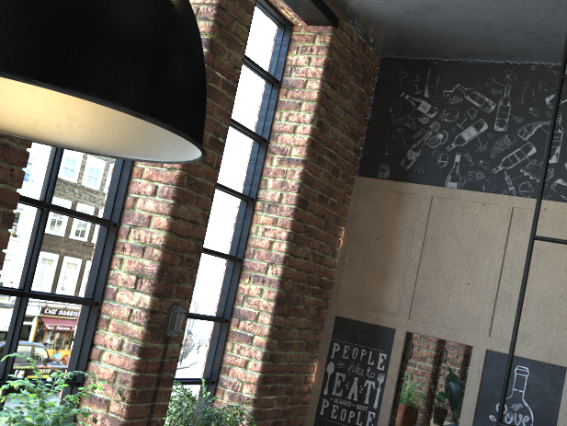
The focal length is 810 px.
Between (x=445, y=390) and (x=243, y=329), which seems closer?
(x=243, y=329)

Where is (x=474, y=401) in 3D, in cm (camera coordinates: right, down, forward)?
(105, 105, 468)

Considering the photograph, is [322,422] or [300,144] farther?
[322,422]

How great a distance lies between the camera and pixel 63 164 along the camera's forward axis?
3.09 m

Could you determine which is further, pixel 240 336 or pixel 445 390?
pixel 445 390

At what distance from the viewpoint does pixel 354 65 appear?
4893 millimetres

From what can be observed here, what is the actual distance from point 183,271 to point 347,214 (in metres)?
1.91

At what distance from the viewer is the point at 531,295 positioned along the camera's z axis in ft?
15.3

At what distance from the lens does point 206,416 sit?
149 inches

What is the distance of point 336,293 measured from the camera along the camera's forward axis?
5099 mm

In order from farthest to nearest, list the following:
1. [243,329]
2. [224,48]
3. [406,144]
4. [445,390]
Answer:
1. [406,144]
2. [445,390]
3. [243,329]
4. [224,48]

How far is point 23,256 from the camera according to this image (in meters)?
2.95

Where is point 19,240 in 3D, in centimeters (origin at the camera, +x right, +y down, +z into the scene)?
(-98, 10, 292)

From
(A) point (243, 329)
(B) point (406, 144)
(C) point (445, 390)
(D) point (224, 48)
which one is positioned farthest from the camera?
(B) point (406, 144)

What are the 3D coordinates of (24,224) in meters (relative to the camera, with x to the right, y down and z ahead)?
(-0.96, 0.05, 2.93)

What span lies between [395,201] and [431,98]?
2.18ft

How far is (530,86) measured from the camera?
4.89 meters

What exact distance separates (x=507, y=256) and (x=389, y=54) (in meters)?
1.46

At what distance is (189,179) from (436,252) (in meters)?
2.03

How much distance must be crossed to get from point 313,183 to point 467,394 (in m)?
1.46

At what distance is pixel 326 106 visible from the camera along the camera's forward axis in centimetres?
461

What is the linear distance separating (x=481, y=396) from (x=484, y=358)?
207 mm

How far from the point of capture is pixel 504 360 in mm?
4670
